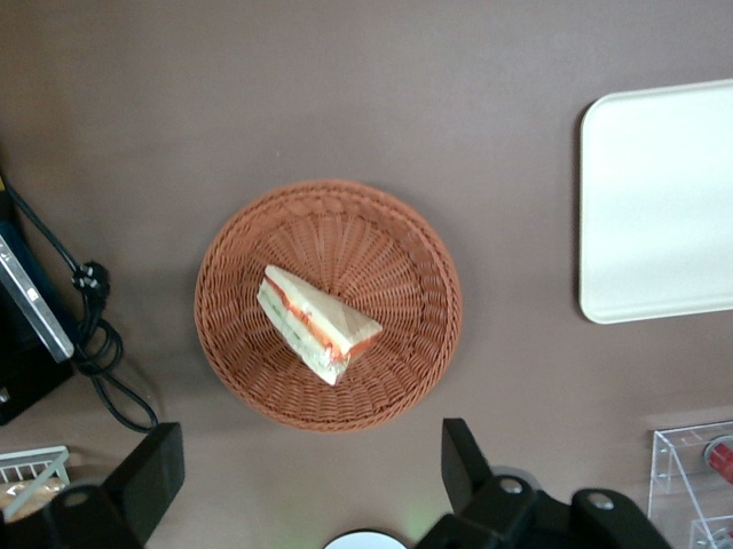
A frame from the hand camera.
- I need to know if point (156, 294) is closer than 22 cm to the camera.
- no
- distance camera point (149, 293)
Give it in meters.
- From where the picture was taken, point (149, 293) is about 0.533 m away.
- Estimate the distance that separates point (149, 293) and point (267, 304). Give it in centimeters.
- The real-world distance between point (149, 293) and point (267, 304) is approximately 15.7 cm.
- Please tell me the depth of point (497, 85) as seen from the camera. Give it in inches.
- Relative to the camera, point (497, 85) sits at a depth of 18.8 in.
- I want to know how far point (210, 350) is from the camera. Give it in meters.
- The z-distance from the camera to point (210, 350) is 0.498 m.
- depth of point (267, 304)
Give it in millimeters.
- Looking through the camera, point (267, 304) is about 494 mm away.
